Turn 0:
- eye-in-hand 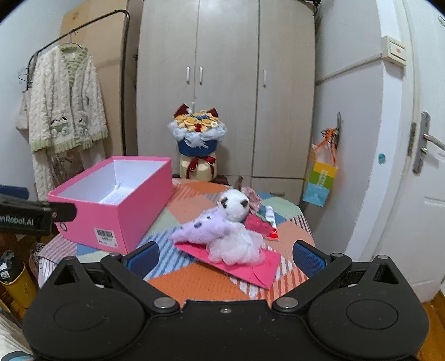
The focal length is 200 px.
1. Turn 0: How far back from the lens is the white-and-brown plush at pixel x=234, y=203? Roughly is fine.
Looks like 45 cm.
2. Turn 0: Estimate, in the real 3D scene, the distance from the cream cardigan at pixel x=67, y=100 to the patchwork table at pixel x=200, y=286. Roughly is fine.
They're about 120 cm apart.
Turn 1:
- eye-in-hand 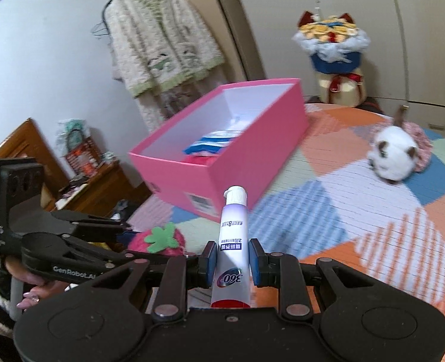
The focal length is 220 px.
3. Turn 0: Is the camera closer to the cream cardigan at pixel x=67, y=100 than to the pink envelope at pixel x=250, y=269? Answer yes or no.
no
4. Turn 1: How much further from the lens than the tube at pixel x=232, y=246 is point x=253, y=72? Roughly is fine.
My estimate is 110 cm.
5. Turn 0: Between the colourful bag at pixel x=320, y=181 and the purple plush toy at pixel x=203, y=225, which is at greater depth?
The colourful bag, it's more distant.
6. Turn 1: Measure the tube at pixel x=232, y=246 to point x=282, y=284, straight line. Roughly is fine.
About 7 cm apart.
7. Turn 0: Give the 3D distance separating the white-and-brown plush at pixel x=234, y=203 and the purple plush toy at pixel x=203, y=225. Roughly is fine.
I get 13 cm.
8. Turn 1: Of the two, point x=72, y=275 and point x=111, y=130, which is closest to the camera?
point x=72, y=275
